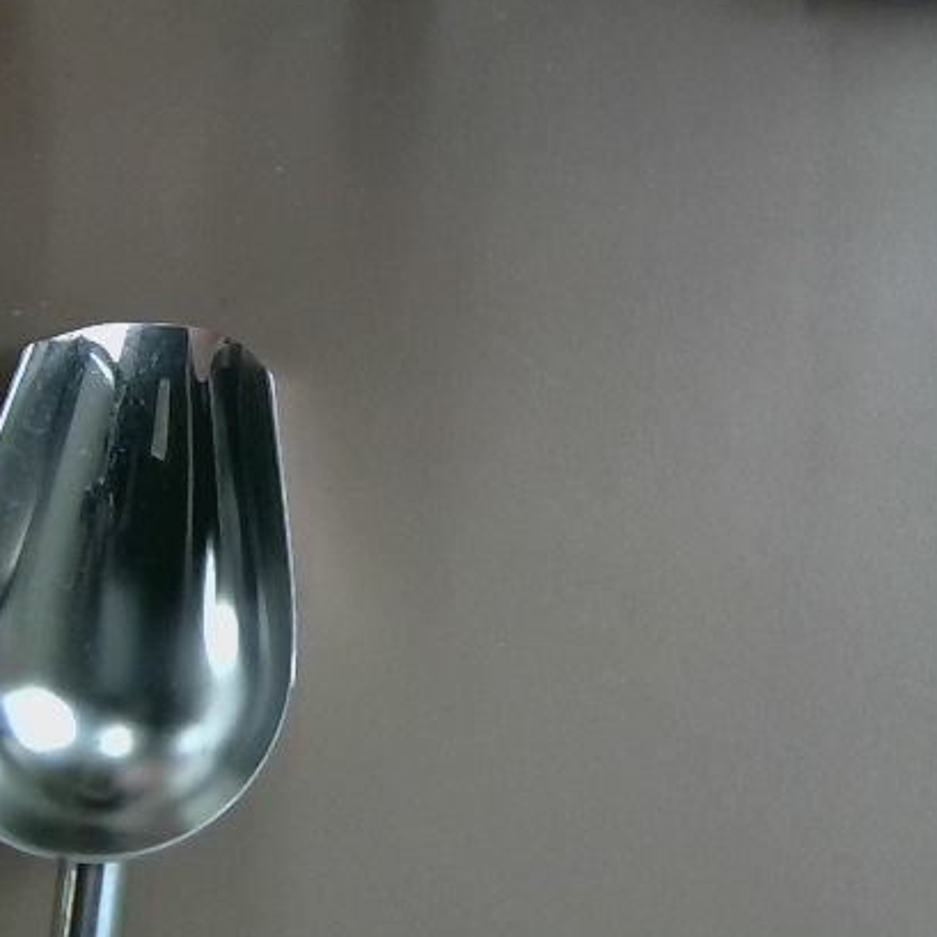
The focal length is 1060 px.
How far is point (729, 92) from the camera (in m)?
0.333
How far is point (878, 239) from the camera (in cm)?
33.8
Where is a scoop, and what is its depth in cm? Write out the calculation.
Pixel: (113, 631)
Edges: (50, 857), (207, 332)
Span in the image = sqrt((207 - 50)^2 + (857 - 332)^2) = 548 px
Actual span ≈ 14.8 cm
Depth = focal length * actual span / span in the image = 1060 * 14.8 / 548 = 28.6 cm
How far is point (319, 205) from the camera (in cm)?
32.3
